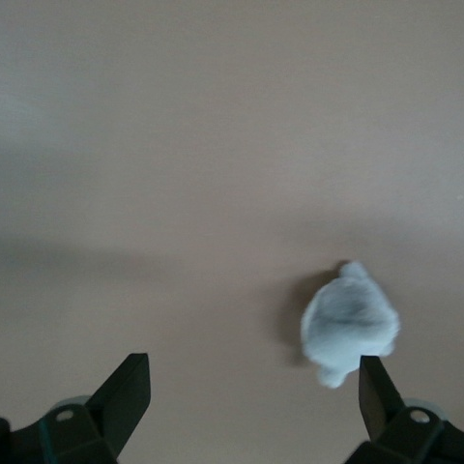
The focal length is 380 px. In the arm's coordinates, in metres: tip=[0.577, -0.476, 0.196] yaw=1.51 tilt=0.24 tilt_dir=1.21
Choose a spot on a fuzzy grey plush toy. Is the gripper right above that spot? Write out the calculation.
Fuzzy grey plush toy: pixel (350, 321)
Where the gripper would land: (219, 270)
Offset right in the image ≈ 0.107 m
Offset up in the image ≈ -0.039 m
Image right, in the arm's axes = (cos(yaw), sin(yaw)) = (cos(1.51), sin(1.51)) = (0.061, 0.998)
Image up, in the arm's axes = (-sin(yaw), cos(yaw)) = (-0.998, 0.061)
Move = offset right × image right + offset up × image up = 0.107 × (0.061, 0.998) + (-0.039) × (-0.998, 0.061) = (0.045, 0.104) m
Target = tip + move = (0.577, -0.476) + (0.045, 0.104) = (0.622, -0.372) m
Distance to move = √(0.045² + 0.104²) = 0.113 m
Lined up (within 0.02 m)? 0.113 ≥ 0.02, so no
